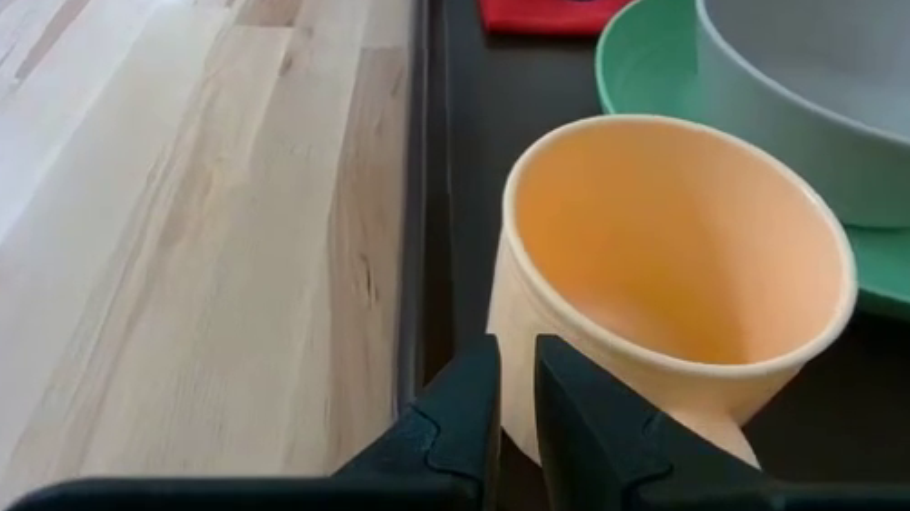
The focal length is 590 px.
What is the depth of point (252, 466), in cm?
19.2
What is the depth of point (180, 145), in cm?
29.2
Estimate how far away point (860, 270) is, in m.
0.242
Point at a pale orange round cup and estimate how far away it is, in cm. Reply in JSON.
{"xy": [677, 265], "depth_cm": 19.3}
